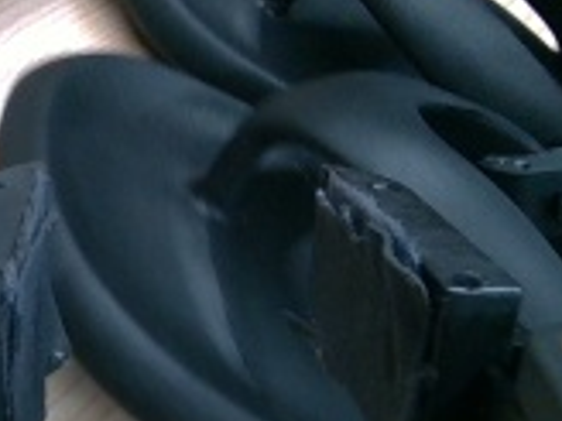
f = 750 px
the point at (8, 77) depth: 20 centimeters
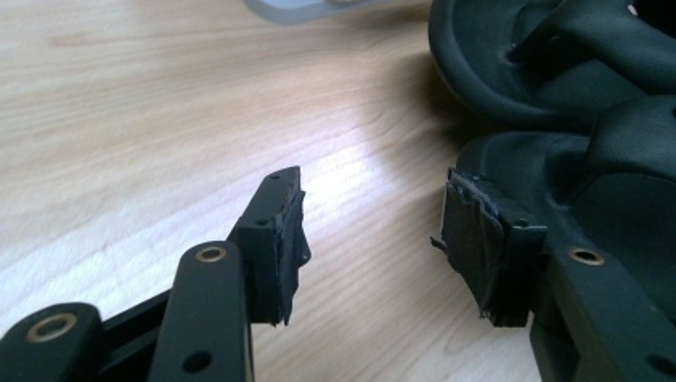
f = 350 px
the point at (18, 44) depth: 16 centimeters
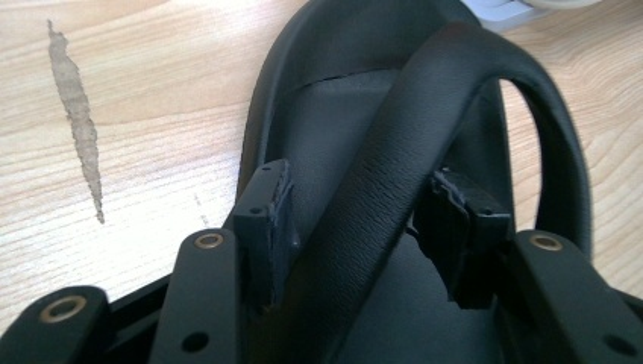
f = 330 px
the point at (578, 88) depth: 19 centimeters
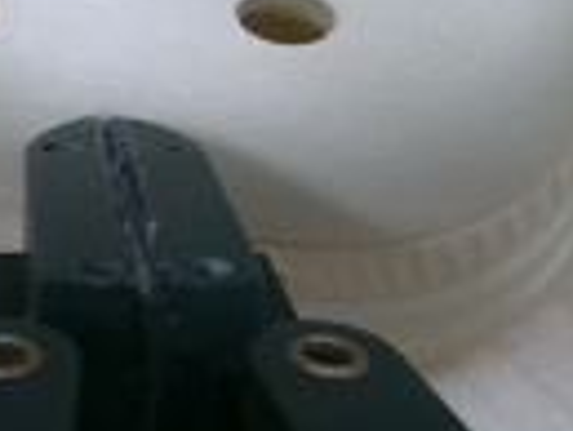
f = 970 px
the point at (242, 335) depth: 8 centimeters
